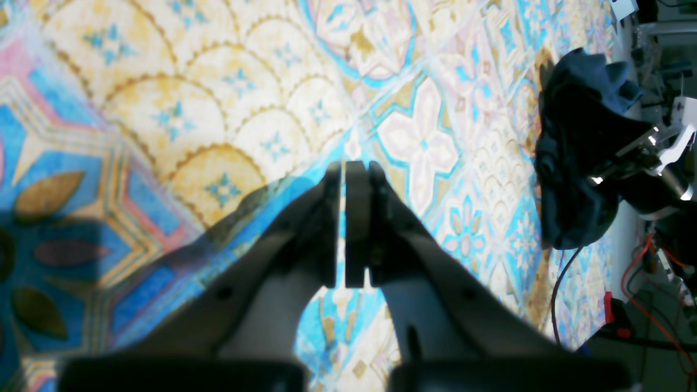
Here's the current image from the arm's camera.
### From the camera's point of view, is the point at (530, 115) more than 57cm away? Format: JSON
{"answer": false}

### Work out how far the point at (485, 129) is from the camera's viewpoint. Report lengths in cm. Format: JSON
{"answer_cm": 24.5}

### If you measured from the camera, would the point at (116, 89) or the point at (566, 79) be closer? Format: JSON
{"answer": "point at (116, 89)"}

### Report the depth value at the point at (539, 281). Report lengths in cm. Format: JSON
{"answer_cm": 33.0}

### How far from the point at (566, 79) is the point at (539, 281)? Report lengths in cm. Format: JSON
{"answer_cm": 22.8}

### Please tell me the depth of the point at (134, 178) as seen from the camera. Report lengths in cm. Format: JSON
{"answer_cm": 9.2}

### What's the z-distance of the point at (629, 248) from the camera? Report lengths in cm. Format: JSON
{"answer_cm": 75.4}

